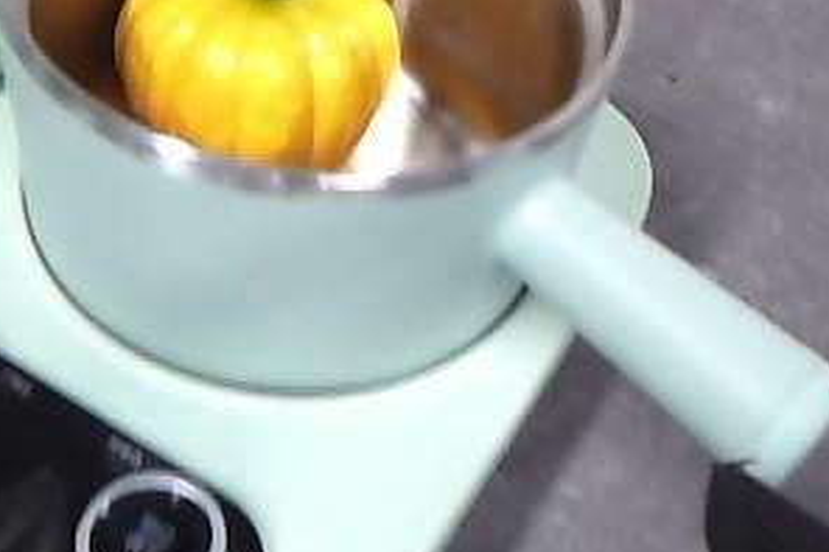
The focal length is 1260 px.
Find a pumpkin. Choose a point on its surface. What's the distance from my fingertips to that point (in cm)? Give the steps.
Where the fingertips would meet: at (391, 512), depth ≈ 12.3 cm
Pumpkin: at (261, 46), depth ≈ 33.7 cm
Forward = object depth - fingertip depth = 33.7 - 12.3 = 21.4 cm
Right of the fingertips ≈ -3.3 cm
Down from the fingertips ≈ -7.3 cm
Straight-line distance = sqrt(forward^2 + right^2 + down^2) = sqrt(21.4^2 + (-3.3)^2 + (-7.3)^2) = 22.9 cm
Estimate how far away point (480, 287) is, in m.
0.317
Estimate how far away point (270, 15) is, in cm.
34.3
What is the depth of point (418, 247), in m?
0.287
